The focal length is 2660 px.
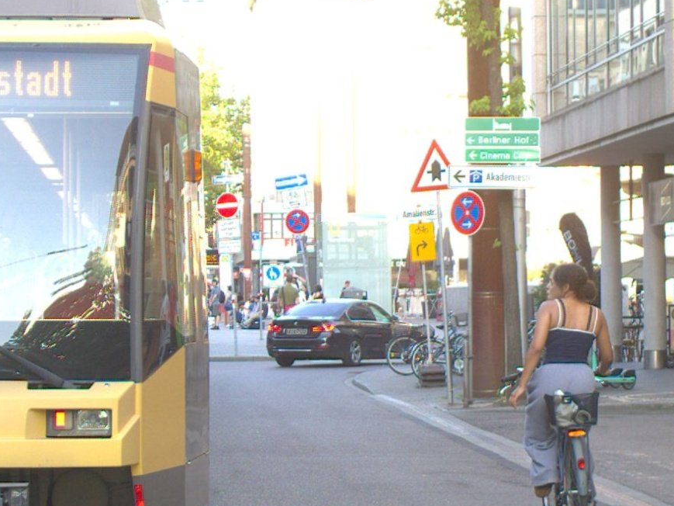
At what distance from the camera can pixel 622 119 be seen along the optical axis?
44.7m

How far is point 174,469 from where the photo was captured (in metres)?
13.5

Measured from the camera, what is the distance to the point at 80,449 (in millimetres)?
13178

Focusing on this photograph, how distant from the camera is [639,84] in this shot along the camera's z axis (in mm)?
43597

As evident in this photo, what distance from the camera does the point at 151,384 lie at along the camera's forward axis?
13.2 metres

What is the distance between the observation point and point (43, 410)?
1296 cm

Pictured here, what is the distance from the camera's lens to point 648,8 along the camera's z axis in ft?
144

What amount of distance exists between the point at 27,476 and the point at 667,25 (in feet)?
100

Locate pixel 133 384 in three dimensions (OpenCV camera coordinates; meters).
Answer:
(-1.03, 0.66, 13.35)

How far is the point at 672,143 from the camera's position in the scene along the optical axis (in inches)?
1752

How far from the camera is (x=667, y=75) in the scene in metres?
41.3

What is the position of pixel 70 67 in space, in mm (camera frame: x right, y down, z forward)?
(-1379, -955, 13728)

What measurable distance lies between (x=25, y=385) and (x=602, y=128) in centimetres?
3421

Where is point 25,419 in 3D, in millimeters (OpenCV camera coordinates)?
(-1522, 808, 12951)
